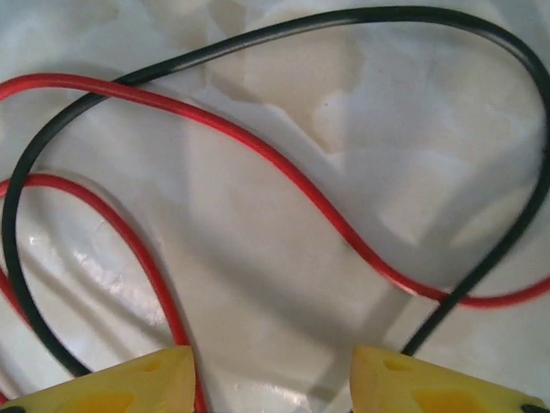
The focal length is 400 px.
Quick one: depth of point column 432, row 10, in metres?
0.090 m
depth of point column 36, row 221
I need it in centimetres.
10.2 cm
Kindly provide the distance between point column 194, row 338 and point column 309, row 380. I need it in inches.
1.3 in
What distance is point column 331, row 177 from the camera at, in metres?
0.098 m
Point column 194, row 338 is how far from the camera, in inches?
4.1 in
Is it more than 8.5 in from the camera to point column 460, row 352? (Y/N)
N
